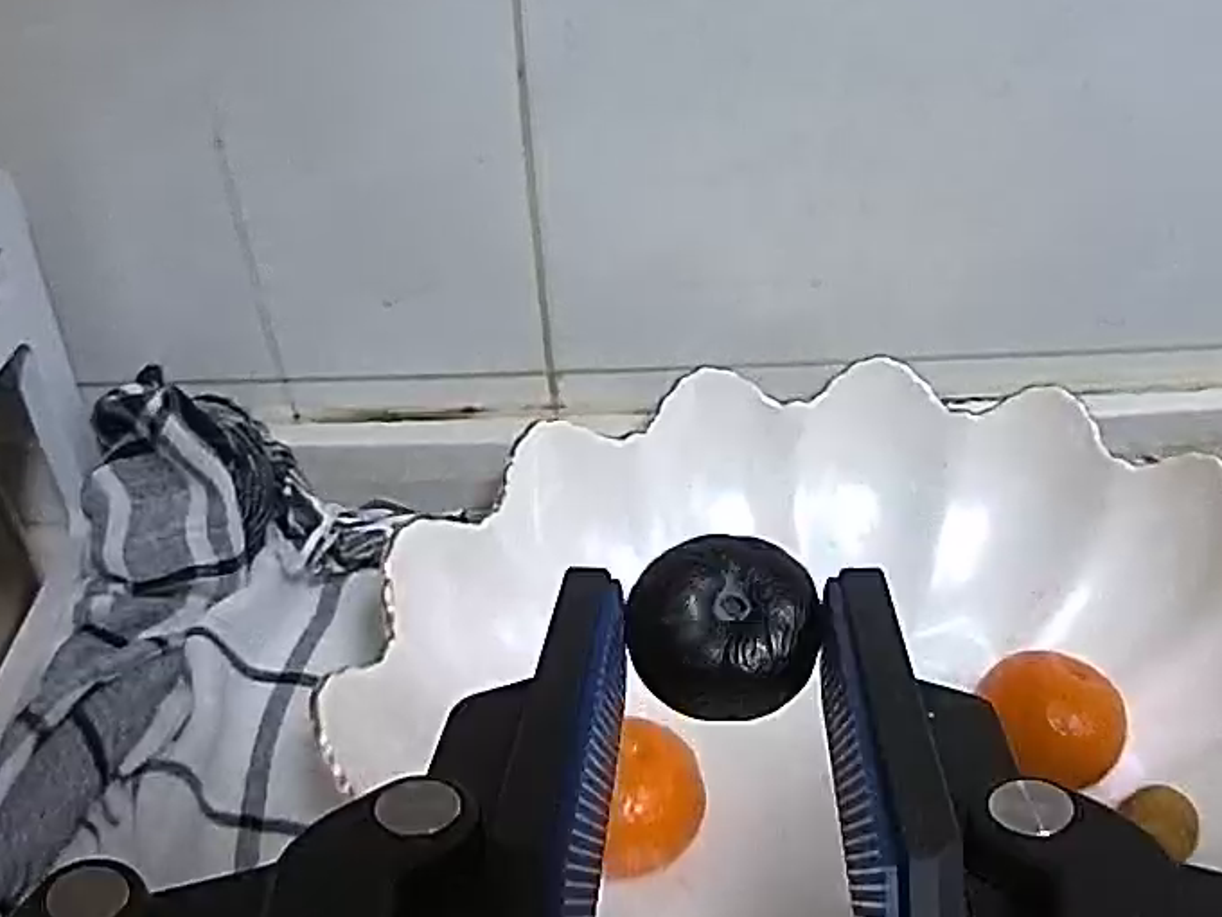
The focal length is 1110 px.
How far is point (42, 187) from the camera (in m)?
0.355
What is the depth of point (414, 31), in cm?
33.9
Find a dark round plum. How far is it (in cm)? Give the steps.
Location: (717, 617)
Edges: (724, 534), (724, 718)
Span in pixels = 718 - 534 = 184 px
Real span: about 2.1 cm
Depth = focal length * real span / span in pixels = 1110 * 2.1 / 184 = 12.7 cm
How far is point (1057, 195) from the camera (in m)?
0.379
